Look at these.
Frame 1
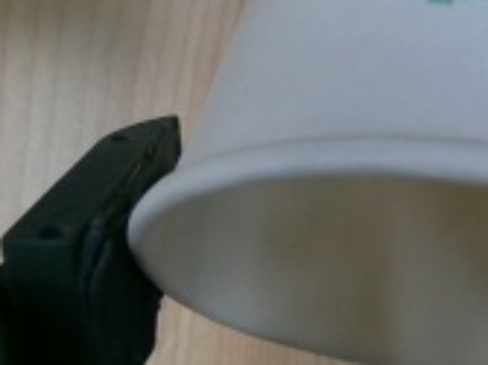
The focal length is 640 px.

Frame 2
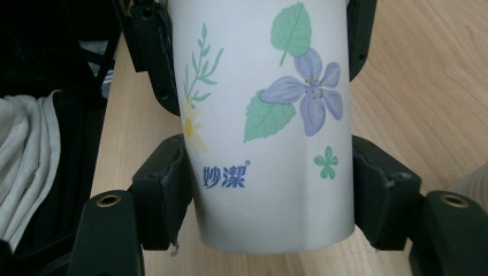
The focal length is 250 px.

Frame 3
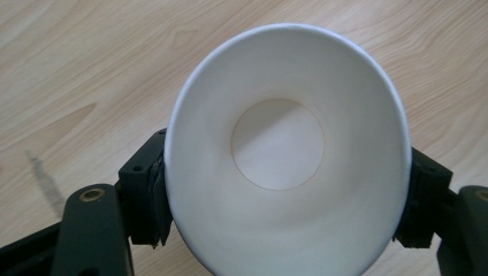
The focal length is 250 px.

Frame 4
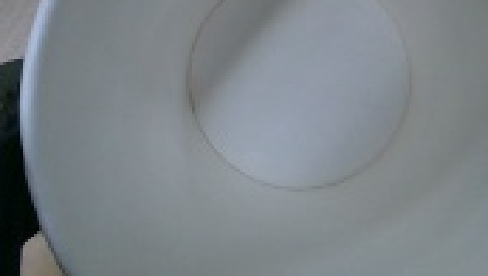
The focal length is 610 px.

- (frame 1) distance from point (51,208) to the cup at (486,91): 5.3 cm
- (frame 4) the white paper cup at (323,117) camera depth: 14.0 cm
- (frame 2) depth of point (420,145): 17.9 cm
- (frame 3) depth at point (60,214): 15.6 cm
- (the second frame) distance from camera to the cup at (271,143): 6.4 cm
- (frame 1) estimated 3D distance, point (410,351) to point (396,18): 6.3 cm
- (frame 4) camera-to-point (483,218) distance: 9.2 cm
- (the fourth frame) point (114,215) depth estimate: 8.9 cm
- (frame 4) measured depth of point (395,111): 13.6 cm
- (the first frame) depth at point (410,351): 10.3 cm
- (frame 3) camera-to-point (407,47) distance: 16.8 cm
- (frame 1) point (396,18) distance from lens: 5.9 cm
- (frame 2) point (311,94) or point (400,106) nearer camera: Point (311,94)
